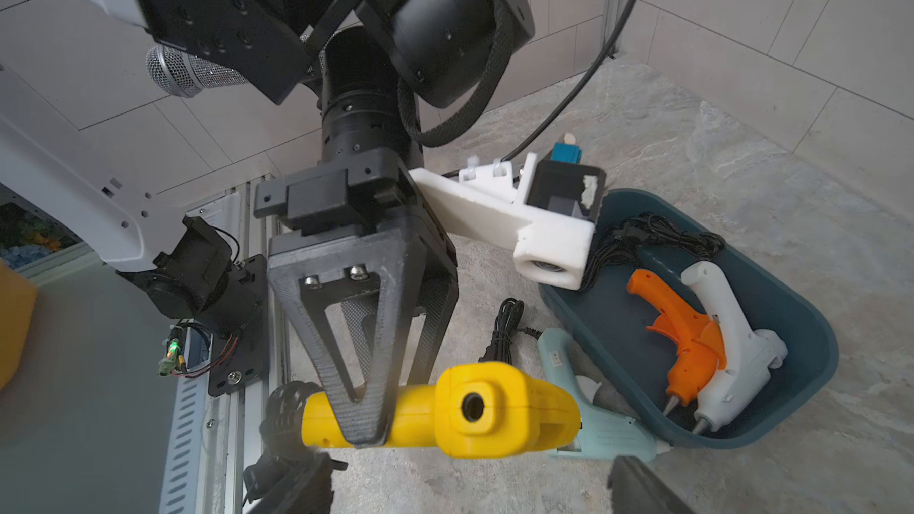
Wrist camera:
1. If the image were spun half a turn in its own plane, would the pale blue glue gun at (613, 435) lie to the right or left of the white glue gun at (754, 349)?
right
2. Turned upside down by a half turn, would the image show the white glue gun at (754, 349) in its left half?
yes
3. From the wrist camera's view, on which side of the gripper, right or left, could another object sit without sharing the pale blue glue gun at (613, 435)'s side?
left
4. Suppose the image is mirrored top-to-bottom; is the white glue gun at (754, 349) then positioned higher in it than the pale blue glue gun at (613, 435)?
no
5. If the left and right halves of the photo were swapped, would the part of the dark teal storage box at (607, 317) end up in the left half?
yes
